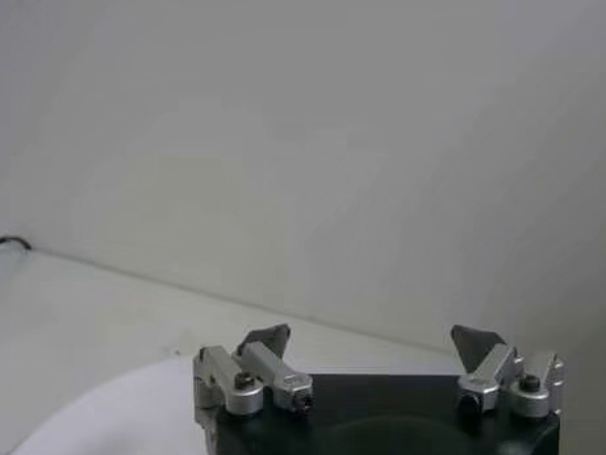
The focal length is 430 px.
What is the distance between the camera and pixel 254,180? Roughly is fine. 0.56 metres
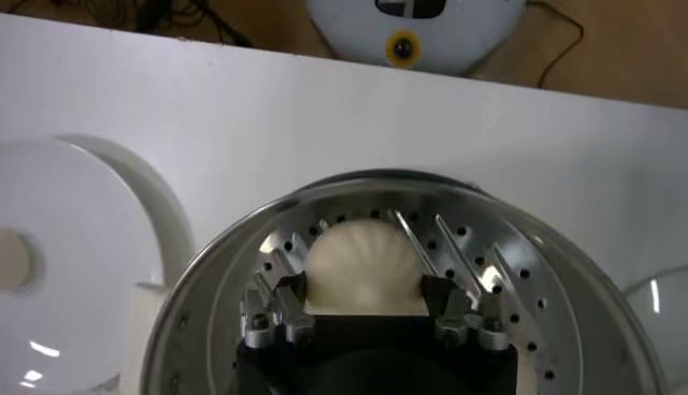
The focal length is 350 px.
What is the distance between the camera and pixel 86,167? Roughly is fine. 0.41 metres
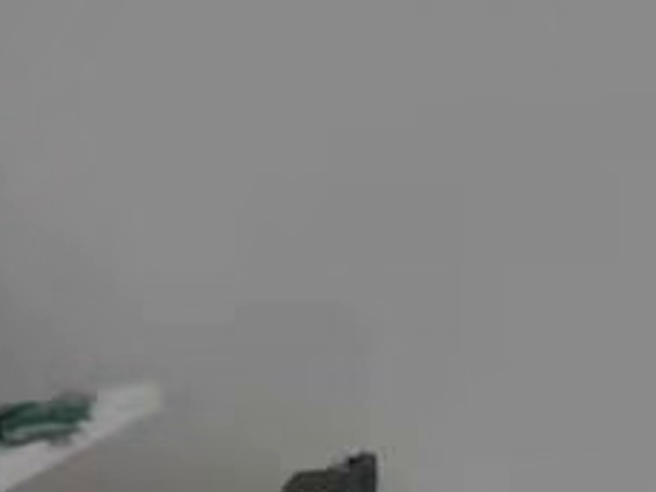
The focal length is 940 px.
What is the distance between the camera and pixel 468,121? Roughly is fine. 0.69 metres
